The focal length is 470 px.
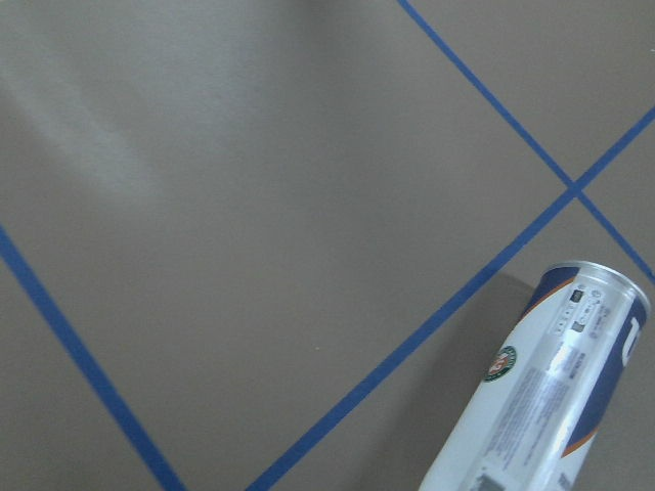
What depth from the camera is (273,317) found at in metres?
0.331

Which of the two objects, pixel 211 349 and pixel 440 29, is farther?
pixel 440 29

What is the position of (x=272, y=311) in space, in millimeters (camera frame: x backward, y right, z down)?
(-332, -38, 45)

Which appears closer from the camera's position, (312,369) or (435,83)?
(312,369)

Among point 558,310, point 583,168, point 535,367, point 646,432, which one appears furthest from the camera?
point 583,168

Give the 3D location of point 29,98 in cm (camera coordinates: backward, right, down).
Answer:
(-33.6, -21.2, -10.6)

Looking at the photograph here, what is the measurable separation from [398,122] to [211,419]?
279 mm

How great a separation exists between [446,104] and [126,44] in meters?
0.274

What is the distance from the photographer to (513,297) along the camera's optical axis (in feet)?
1.263

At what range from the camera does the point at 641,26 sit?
1.794 feet

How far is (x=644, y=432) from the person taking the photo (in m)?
0.377

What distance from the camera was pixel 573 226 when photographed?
42.3cm

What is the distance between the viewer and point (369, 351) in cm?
34.1

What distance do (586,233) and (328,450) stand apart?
296 mm

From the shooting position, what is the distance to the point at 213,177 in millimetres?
352

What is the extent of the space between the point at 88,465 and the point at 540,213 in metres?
0.391

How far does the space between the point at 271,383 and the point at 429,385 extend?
0.114 meters

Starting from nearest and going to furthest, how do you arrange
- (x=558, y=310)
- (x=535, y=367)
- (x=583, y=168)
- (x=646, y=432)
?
1. (x=535, y=367)
2. (x=558, y=310)
3. (x=646, y=432)
4. (x=583, y=168)

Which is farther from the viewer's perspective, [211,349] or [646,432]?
[646,432]

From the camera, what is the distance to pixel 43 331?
0.292m

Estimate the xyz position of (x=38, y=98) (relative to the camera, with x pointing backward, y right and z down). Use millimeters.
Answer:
(-338, -207, -106)

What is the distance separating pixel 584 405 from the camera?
0.289 m

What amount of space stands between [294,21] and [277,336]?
0.903 ft
